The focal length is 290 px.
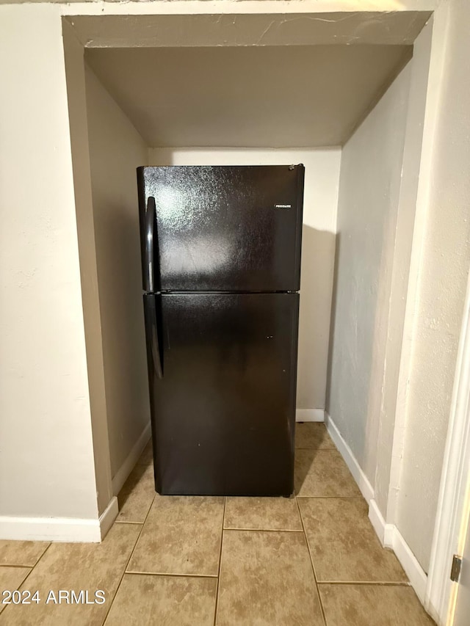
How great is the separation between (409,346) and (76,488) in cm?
147

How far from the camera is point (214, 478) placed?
147 centimetres

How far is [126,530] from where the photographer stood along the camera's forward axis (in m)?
1.32

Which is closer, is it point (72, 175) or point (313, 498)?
point (72, 175)

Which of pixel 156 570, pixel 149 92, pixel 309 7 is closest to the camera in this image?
pixel 309 7

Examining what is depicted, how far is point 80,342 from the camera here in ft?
3.77

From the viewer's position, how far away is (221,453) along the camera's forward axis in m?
1.44

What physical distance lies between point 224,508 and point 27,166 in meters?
1.67

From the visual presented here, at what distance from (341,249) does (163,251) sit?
1206 millimetres

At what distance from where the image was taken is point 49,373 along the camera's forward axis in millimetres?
1164

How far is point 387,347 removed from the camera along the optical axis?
1239mm

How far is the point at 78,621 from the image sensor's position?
970 mm

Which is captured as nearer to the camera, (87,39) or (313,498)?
(87,39)

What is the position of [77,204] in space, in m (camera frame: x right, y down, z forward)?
(-0.58, -0.40, 1.08)

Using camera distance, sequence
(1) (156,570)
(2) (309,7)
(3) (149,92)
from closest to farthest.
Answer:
(2) (309,7), (1) (156,570), (3) (149,92)

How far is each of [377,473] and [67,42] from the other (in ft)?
6.77

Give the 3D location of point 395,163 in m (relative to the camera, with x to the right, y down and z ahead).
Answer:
(0.68, -0.63, 1.25)

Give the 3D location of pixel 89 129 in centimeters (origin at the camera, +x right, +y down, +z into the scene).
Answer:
(-62, -78, 126)

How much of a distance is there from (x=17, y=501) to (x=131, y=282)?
1.14m

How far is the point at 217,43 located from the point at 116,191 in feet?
2.63

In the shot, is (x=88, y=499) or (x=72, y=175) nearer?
(x=72, y=175)

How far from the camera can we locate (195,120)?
1648 millimetres

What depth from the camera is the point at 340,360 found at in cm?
191
